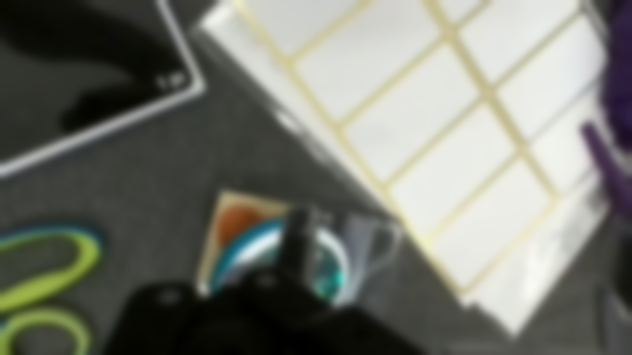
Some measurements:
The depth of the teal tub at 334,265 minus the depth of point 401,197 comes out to -2.3 inches.
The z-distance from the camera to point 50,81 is 11.3 inches.
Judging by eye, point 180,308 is 4.2 inches from the camera.
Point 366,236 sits 13.8 inches from the camera.
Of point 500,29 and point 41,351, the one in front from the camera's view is point 41,351.
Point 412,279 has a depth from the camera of 14.5 inches.
